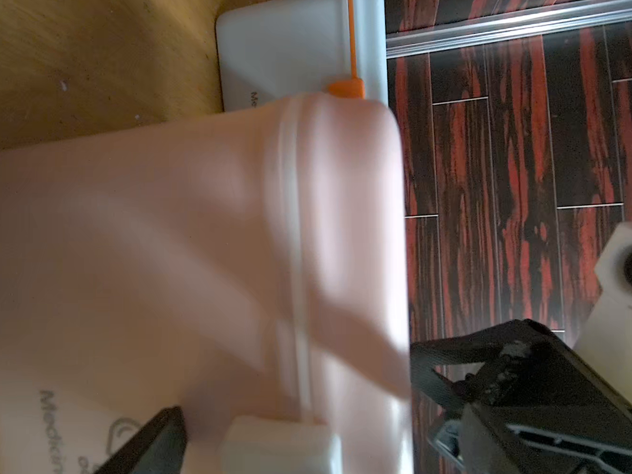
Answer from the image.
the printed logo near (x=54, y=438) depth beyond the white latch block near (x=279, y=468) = 28 mm
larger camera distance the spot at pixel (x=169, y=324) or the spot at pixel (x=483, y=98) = the spot at pixel (x=483, y=98)
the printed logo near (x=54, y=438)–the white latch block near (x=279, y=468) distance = 87 mm
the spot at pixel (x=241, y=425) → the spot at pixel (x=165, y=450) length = 20 mm
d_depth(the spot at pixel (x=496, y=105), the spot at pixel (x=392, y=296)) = 571 mm
